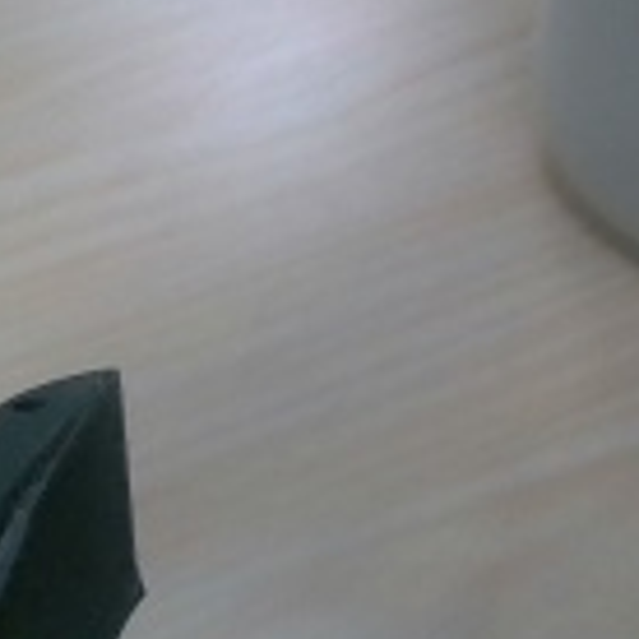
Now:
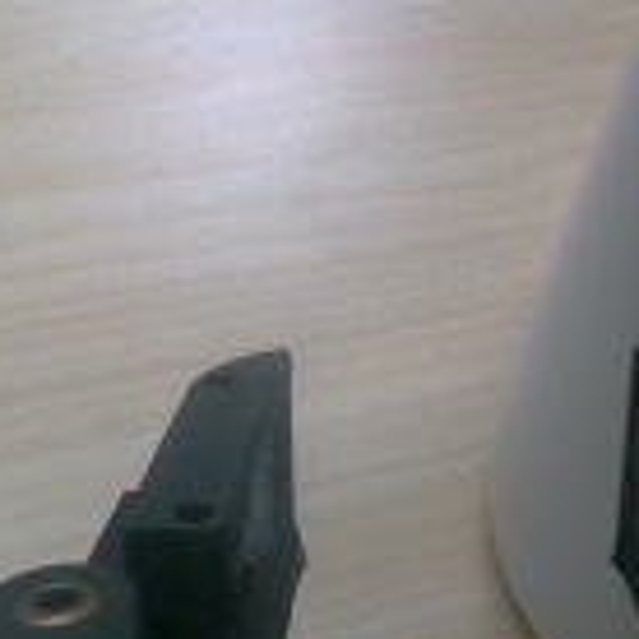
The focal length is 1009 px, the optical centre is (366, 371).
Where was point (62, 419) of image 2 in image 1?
out of view
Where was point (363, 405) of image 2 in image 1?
[191, 370]
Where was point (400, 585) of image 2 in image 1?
[227, 545]
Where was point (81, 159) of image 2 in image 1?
out of view
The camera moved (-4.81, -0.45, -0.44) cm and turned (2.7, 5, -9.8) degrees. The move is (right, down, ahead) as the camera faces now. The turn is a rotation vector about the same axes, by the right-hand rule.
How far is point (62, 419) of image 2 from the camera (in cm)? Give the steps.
In image 1: out of view, so can't triangulate
Depth ≈ 17.4 cm
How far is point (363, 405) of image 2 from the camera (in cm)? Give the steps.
In image 1: (191, 370)
Lens distortion: small
With the camera's turn undone = (191, 370) rotated by (-2.7, -5, 9.8) degrees = (98, 380)
Disparity in x = 98 − 363 = -265 px
Pixels from centre = 98 − 366 = -268 px
Depth = (focal length × move right − pixels from centre × move ahead) / disparity = (1009 × (-4.81) − (-268) × (-0.44)) / (-265) = (-4853.29 − 117.92) / (-265) = -4971.21 / (-265) = 18.8 cm
